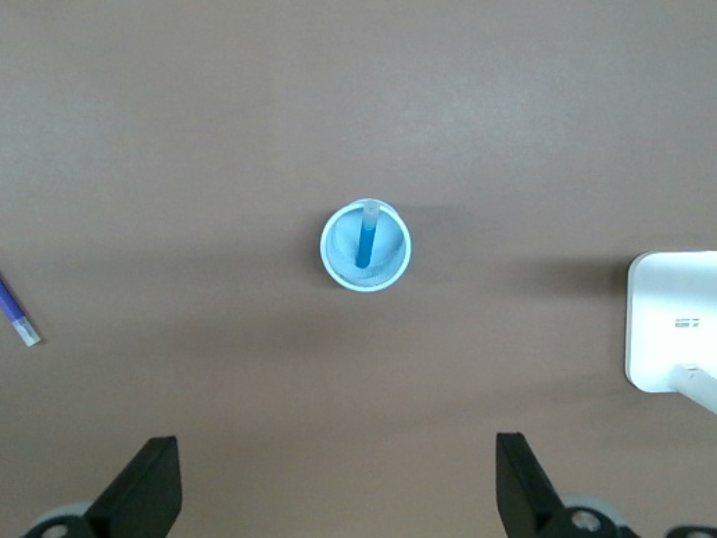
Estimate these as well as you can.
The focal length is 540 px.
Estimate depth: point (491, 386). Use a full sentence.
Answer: The camera is separated from point (491, 386) by 0.652 meters.
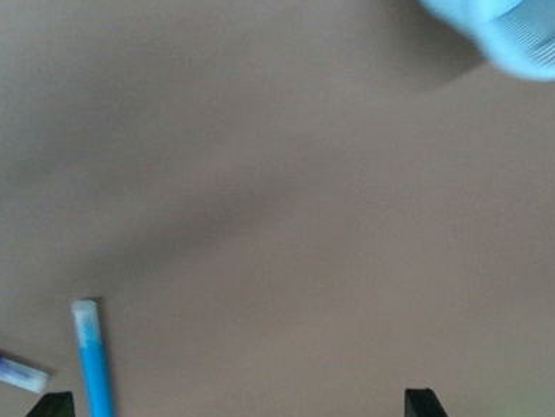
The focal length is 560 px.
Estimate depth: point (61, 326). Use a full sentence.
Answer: The camera is separated from point (61, 326) by 0.414 meters.
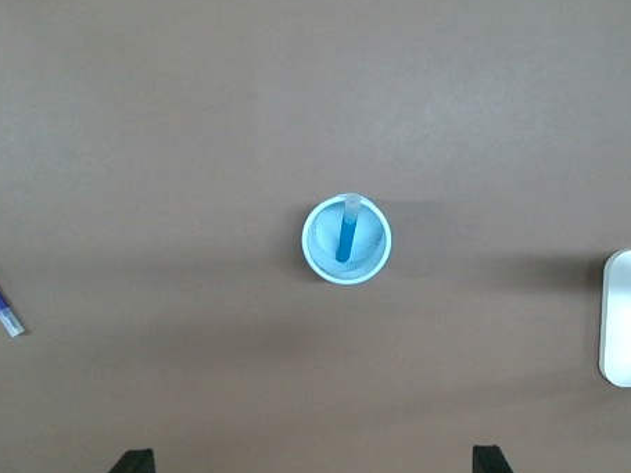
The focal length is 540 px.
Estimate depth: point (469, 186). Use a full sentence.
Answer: The camera is separated from point (469, 186) by 0.617 meters.
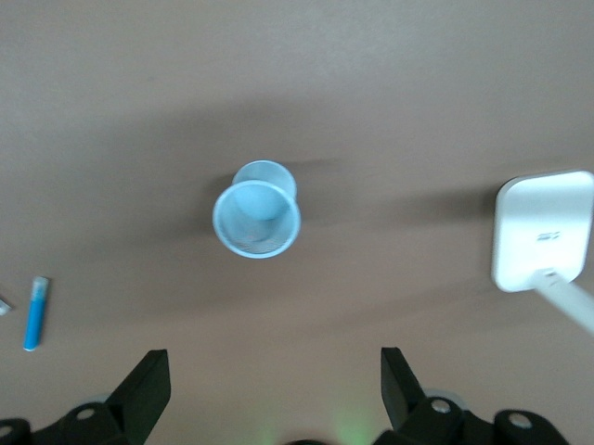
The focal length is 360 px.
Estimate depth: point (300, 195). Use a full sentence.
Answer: The camera is separated from point (300, 195) by 0.468 meters.
